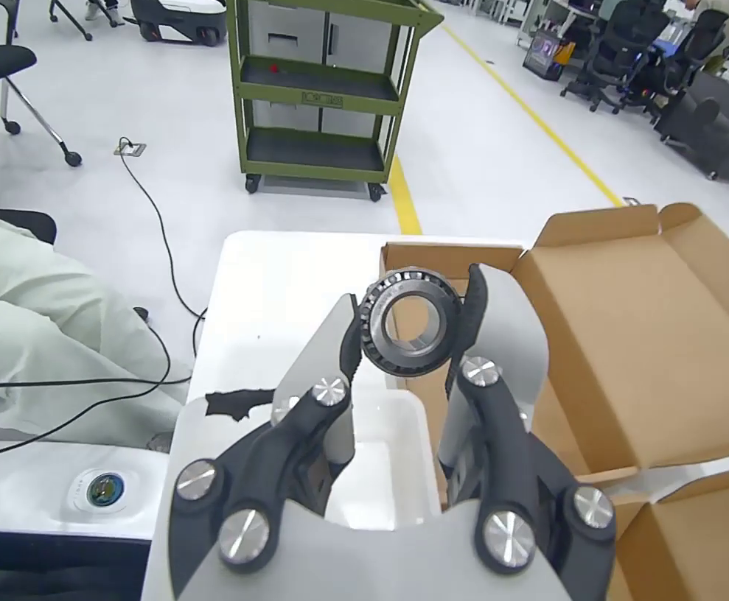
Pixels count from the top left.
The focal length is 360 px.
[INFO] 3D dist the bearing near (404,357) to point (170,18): 3389 millimeters
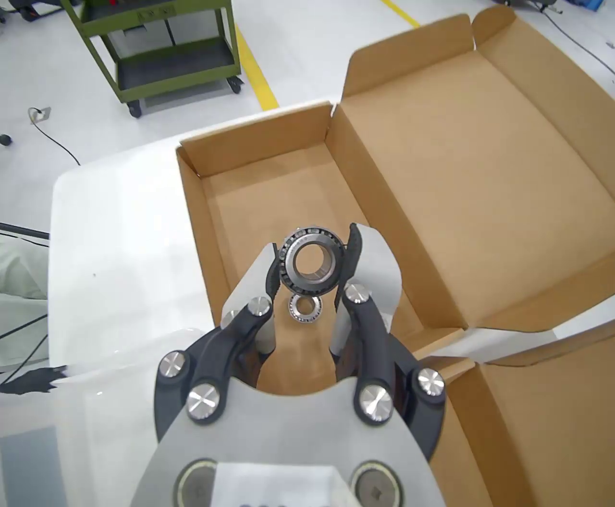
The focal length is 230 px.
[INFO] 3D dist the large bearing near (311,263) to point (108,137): 1455 millimeters
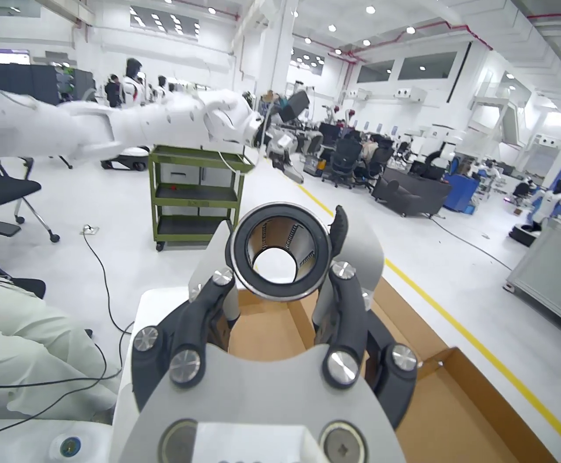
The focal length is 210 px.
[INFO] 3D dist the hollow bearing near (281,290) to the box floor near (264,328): 552 millimeters
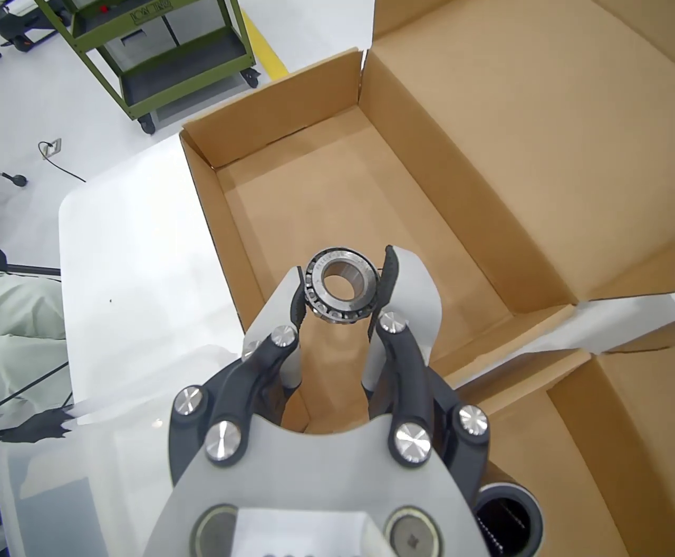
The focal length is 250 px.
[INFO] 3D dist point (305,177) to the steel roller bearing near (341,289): 139 millimeters
